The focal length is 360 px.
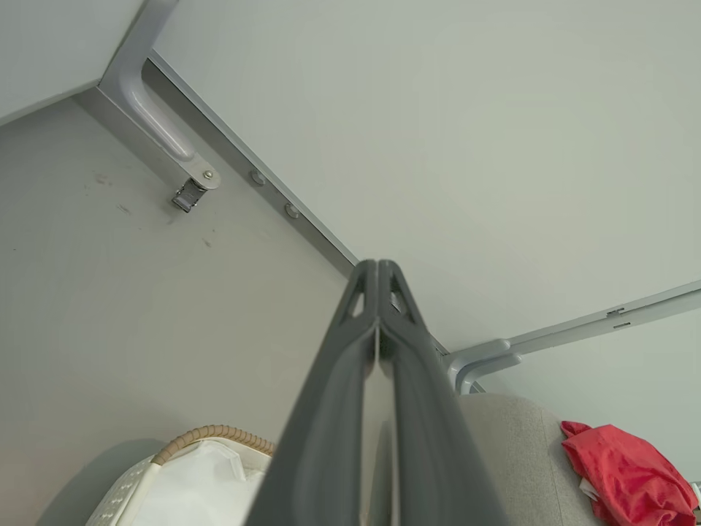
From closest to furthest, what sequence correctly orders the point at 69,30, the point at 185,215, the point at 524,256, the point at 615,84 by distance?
the point at 69,30, the point at 615,84, the point at 185,215, the point at 524,256

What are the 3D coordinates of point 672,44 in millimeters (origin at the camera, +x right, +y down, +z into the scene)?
(425, -288, 420)

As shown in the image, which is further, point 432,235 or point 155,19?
point 432,235

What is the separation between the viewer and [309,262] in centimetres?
79.6

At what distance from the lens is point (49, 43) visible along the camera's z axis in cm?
33.5

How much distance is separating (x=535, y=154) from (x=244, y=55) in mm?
496

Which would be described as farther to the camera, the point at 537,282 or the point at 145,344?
the point at 537,282

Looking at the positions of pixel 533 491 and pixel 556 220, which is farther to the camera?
pixel 556 220

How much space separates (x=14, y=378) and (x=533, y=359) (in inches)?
39.27

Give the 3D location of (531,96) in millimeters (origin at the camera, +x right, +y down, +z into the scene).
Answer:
(272, -249, 506)

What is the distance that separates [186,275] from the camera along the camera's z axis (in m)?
0.569

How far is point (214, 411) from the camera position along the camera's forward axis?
20.42 inches

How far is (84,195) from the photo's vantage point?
497 millimetres

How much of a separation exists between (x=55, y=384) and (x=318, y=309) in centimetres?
44.7

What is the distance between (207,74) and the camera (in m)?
0.586

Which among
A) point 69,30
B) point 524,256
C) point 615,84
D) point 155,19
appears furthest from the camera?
point 524,256

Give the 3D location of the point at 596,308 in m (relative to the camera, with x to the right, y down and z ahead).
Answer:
(0.543, 0.102, 0.754)

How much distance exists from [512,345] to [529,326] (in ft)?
0.270

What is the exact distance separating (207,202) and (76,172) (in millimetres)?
199

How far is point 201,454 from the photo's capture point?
0.370 m

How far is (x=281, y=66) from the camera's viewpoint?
0.553 meters

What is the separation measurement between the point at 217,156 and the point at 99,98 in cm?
20.9

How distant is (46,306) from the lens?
16.53 inches
